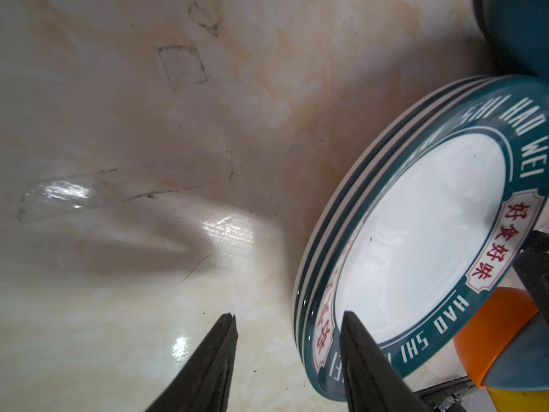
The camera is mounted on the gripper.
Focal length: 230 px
How far do the arm's fingertips sit from the top plate at pixel (441,206) in millimetres? No need to be exact.
Answer: 118 mm.
